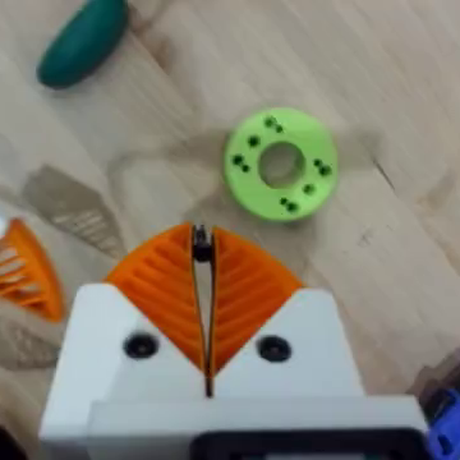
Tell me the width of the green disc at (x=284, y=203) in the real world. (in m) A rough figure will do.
0.09 m
